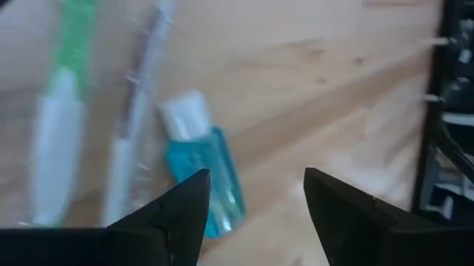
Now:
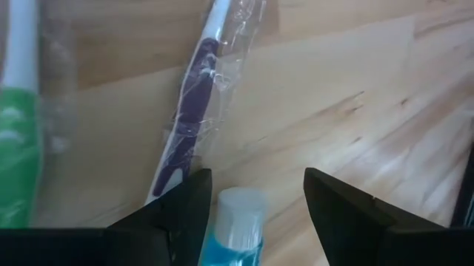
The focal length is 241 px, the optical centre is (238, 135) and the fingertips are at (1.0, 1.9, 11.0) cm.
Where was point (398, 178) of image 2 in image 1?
[360, 131]
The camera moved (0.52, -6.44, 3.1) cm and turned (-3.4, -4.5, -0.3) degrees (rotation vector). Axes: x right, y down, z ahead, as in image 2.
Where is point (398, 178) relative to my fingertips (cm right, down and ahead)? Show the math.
Match in image 1: (360, 131)
Lens distortion: small
With the camera's turn undone = (360, 131) rotated by (3.4, 4.5, 0.3) degrees = (385, 117)
Shift in y = 117 - 178 = -61 px
Pixels from centre = 117 - 135 = -18 px
Depth = (focal length × move down - pixels from centre × move ahead) / shift = (241 × (-6.44) - (-18) × 3.1) / (-61) = (-1552.04 - (-55.8)) / (-61) = -1496.24 / (-61) = 24.5 cm
Right of the camera = (x - centre x) × depth / focal length = (398 - 238) × 24.5 / 241 = 16.3 cm
Down from the camera = (y - centre y) × depth / focal length = (178 - 135) × 24.5 / 241 = 4.4 cm
Offset = (right, down, depth) - fingertips = (16.3, 4.4, 24.5) - (1.0, 1.9, 11.0) = (15.3, 2.5, 13.5) cm
Is that point where the fingertips would close? no
